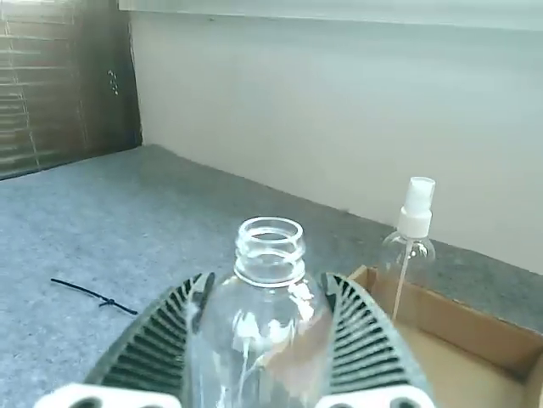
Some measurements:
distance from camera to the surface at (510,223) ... 41.9 cm
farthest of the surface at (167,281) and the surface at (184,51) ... the surface at (184,51)
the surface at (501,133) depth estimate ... 39.6 cm
